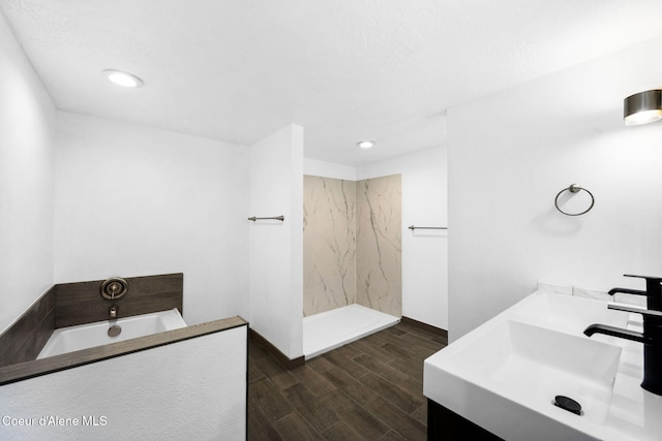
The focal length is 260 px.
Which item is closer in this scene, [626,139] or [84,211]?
[626,139]

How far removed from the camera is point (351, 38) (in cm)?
127

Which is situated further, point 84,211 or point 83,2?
point 84,211

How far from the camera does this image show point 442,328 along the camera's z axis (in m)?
3.06

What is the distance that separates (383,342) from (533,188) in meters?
2.14

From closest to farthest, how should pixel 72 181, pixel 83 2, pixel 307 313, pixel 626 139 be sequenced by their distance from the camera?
pixel 83 2 < pixel 626 139 < pixel 72 181 < pixel 307 313

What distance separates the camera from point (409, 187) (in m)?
3.41

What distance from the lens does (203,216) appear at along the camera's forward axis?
277cm

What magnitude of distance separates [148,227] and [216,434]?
202 centimetres

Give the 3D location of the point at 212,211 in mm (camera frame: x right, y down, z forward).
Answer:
(-1298, -102, 2826)

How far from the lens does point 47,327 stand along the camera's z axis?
6.04ft

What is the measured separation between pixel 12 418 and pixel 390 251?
133 inches

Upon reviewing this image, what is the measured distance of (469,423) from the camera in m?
0.69

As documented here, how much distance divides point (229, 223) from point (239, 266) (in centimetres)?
52

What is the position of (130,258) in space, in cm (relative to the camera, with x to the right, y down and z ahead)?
(-184, 35, 237)

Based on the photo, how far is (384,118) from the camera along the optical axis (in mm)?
2252

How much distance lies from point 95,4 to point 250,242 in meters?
2.29

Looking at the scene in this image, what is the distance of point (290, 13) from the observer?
3.68 feet

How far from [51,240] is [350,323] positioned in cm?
303

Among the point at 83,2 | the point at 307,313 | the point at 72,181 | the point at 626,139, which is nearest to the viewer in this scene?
the point at 83,2

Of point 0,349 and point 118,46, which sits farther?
point 118,46

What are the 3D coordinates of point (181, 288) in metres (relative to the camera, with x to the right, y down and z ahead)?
(-1.50, 0.69, 2.59)

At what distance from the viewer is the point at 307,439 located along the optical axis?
5.17ft
